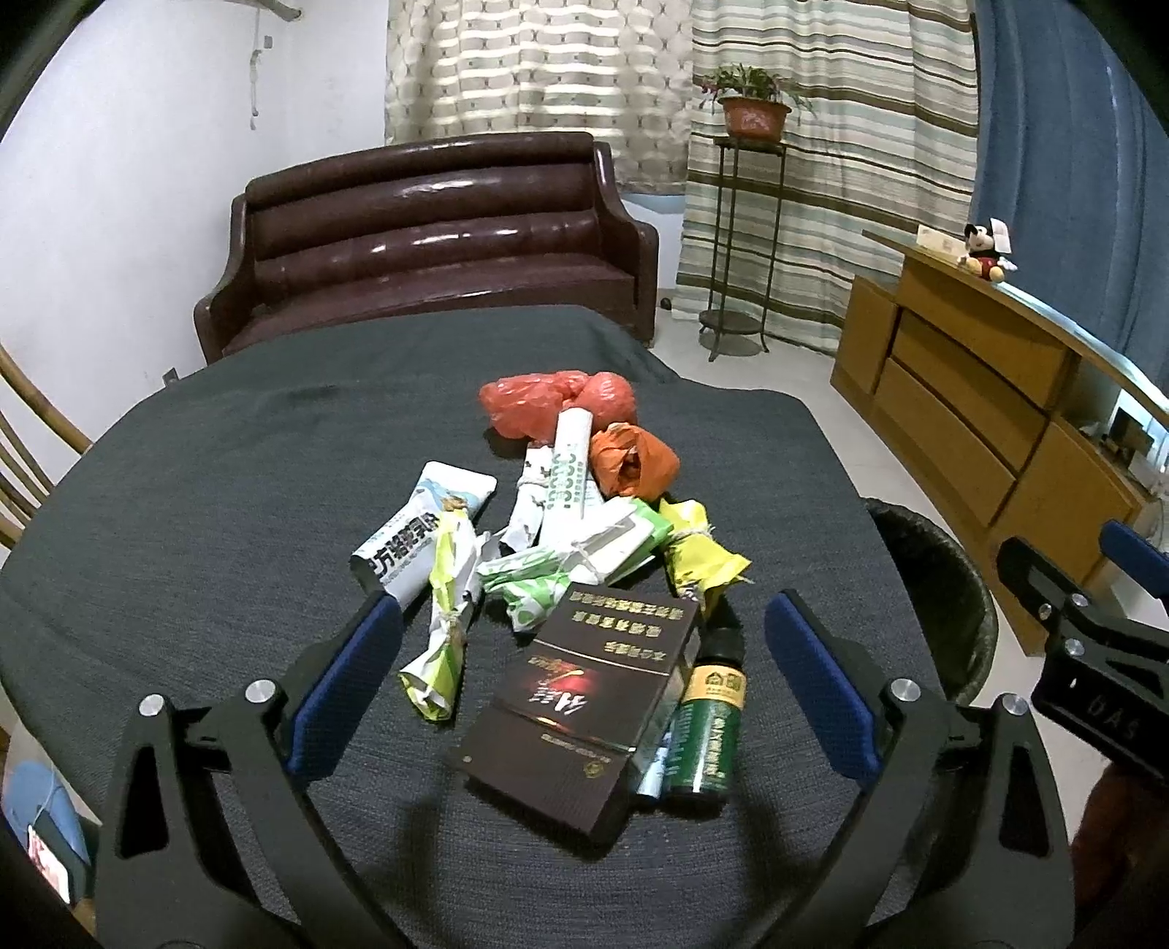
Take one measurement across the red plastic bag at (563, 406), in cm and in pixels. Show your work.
Physical size: about 8.9 cm
Endpoints: (487, 413), (633, 400)
Apparent size = sqrt((633 - 487)^2 + (413 - 400)^2) = 147 px
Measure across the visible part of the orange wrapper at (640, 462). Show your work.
Physical size: about 4.7 cm
Endpoints: (590, 457), (679, 466)
Apparent size = sqrt((679 - 590)^2 + (466 - 457)^2) = 89 px
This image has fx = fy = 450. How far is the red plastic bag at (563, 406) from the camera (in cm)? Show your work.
Distance from the camera = focal length * physical size / apparent size = 450 * 8.9 / 147 = 27.2 cm
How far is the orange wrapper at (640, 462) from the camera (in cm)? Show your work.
Distance from the camera = focal length * physical size / apparent size = 450 * 4.7 / 89 = 23.8 cm
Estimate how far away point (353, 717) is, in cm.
7.3
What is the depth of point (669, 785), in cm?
11.5
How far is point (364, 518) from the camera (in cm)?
23.0
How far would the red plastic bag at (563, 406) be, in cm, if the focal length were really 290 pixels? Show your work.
Distance from the camera = focal length * physical size / apparent size = 290 * 8.9 / 147 = 17.6 cm
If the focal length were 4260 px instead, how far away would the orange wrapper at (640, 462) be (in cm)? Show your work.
Distance from the camera = focal length * physical size / apparent size = 4260 * 4.7 / 89 = 225.0 cm
